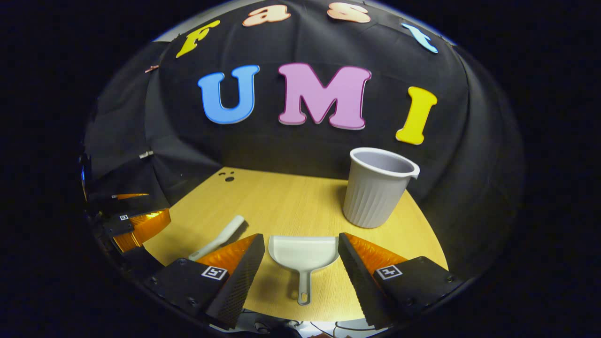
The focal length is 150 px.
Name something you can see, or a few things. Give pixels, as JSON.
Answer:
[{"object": "dustpan", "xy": [303, 256]}, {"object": "garbage bin", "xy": [378, 187]}]

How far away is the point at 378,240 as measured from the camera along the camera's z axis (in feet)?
1.323

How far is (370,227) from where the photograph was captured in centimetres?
44.7
